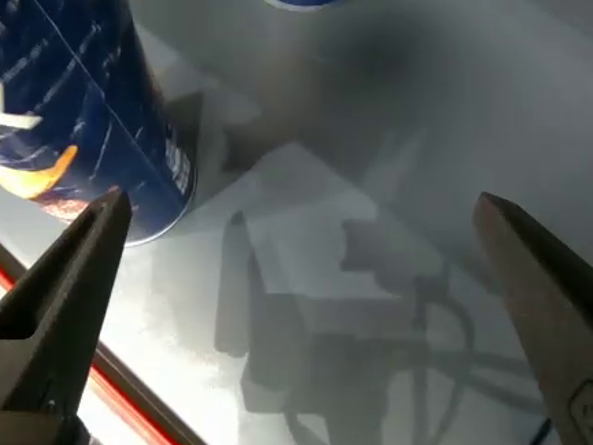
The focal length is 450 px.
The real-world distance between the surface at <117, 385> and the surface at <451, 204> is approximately 0.190 m.
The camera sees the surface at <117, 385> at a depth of 0.195 m.
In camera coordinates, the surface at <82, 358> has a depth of 0.089 m.
